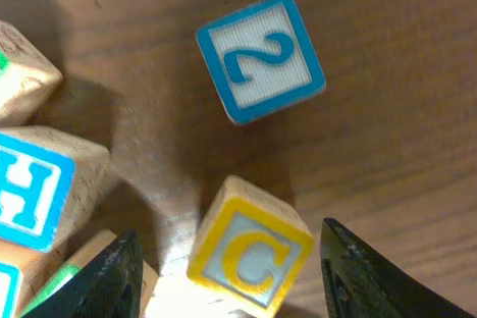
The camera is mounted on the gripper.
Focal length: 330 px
I need the width of the blue block at (255, 43).

3.0 centimetres

From the camera, how far is the blue block at (255, 43)?

9.5 centimetres

